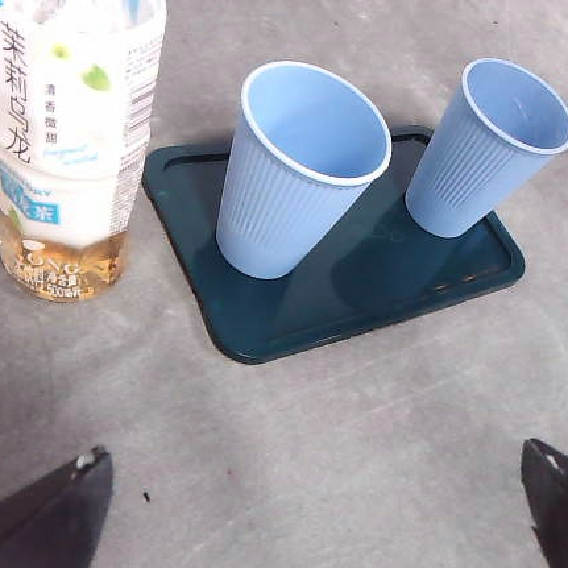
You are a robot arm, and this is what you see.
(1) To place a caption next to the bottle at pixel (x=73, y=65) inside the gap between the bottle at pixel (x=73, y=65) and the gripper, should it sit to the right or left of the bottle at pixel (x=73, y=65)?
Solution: right
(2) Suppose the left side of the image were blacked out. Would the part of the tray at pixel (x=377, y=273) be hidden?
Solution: no
